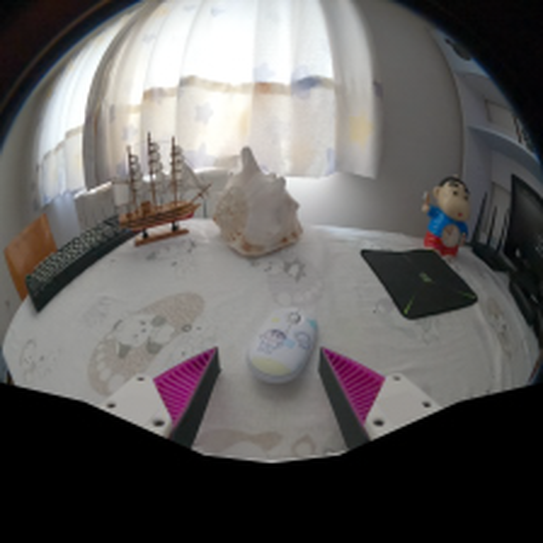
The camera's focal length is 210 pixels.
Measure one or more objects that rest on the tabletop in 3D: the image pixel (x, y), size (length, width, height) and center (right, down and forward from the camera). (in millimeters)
- white computer mouse: [282, 347]; [93, 57, 26]; [14, 76, 211] mm

